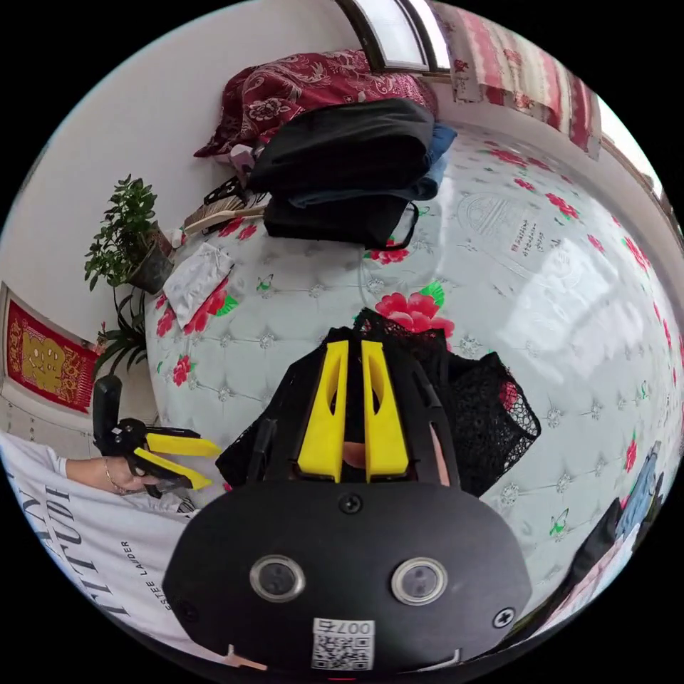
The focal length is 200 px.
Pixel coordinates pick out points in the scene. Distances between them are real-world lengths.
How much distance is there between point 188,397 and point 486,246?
761 mm

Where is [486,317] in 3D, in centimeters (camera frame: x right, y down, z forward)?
(24.7, -5.6, 29.4)

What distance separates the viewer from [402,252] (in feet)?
1.244

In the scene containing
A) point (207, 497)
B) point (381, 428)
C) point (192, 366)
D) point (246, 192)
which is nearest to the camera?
point (381, 428)

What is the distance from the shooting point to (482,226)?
360mm

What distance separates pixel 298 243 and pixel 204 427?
1.599 feet

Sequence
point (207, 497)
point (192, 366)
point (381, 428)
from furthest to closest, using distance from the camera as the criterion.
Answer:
point (192, 366), point (207, 497), point (381, 428)

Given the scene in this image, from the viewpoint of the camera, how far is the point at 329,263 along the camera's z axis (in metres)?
0.414

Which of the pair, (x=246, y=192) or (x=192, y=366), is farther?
(x=246, y=192)

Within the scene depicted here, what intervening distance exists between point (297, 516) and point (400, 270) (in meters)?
0.399

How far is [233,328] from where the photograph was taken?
16.60 inches

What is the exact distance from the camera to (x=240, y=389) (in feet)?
1.183

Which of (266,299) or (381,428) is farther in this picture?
(266,299)

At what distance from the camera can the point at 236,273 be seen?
0.495m

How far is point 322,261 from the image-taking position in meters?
0.421

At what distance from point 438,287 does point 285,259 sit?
1.169ft

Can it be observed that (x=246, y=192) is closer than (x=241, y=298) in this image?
No

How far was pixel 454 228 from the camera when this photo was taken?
374mm

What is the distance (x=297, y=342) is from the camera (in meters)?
0.364

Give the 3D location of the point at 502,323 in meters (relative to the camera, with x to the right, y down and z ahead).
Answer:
(0.275, -0.046, 0.283)

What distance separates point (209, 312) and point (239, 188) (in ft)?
2.038

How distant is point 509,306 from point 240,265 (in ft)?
2.144

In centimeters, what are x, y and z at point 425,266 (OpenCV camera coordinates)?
(15.9, -16.1, 35.5)
